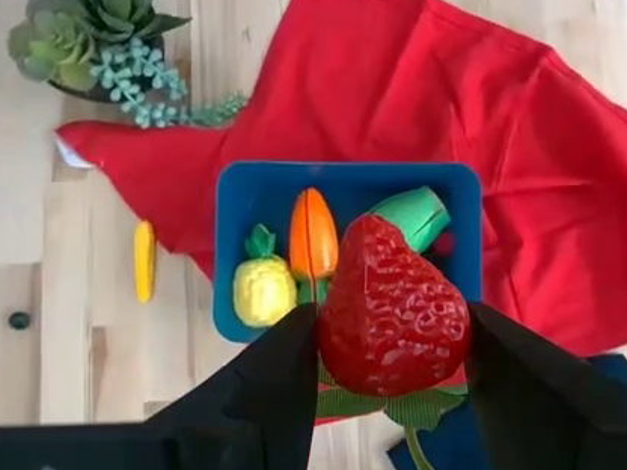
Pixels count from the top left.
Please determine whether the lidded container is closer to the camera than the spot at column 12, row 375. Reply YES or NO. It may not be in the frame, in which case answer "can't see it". can't see it
What distance is the spot at column 373, row 124 from the camera at? I need it in centimeters. Answer in a sentence. The spot at column 373, row 124 sits about 40.9 cm away.
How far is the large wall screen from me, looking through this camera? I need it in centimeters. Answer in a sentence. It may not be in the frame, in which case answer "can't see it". can't see it
Locate the red cloth with one point. It may not be in the frame, in which case answer "can't see it". column 520, row 148
